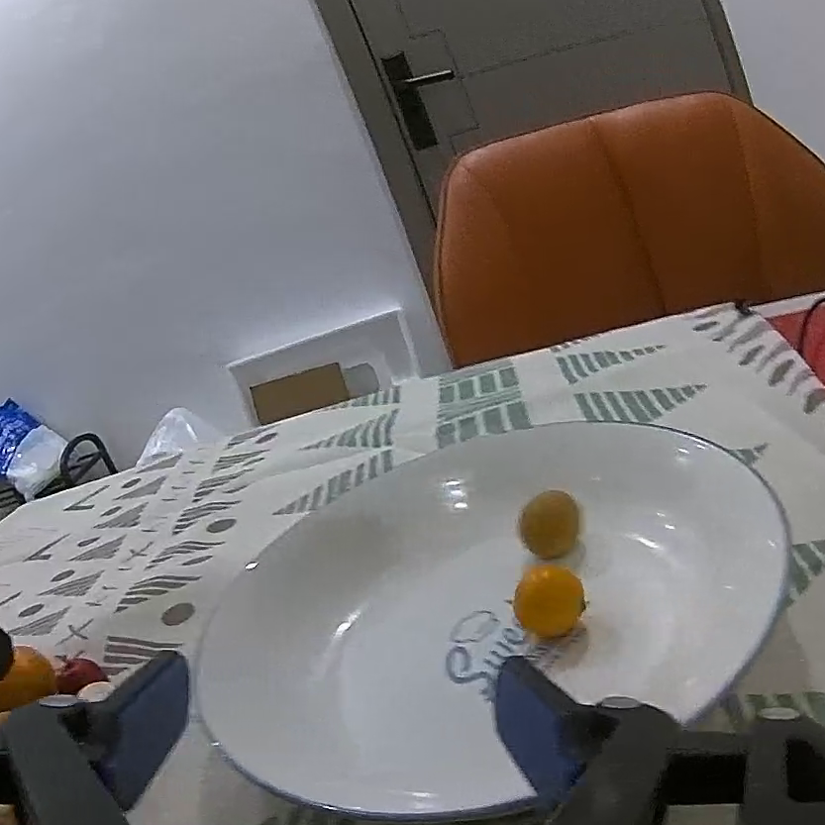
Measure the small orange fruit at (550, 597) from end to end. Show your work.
Real span ≈ 2.5 cm
Endpoints: (531, 632), (567, 568)
Span in the image = √((567 − 531)² + (632 − 568)²) = 73 px
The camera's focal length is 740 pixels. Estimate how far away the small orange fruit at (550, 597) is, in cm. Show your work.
Depth = focal length × real span ÷ span in the image = 740 × 2.5 ÷ 73 = 25.3 cm
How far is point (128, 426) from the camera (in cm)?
200.4
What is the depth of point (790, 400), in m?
0.298
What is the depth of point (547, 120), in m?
1.455
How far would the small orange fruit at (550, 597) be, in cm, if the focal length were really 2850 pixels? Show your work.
Depth = focal length × real span ÷ span in the image = 2850 × 2.5 ÷ 73 = 97.6 cm
